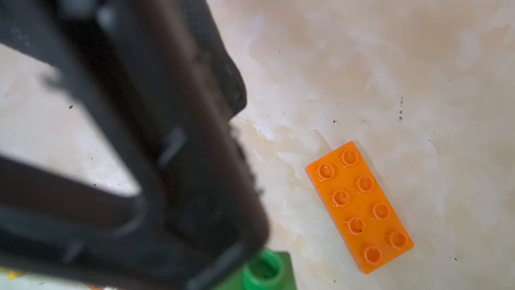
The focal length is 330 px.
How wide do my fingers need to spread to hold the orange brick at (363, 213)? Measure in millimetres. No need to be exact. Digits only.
32
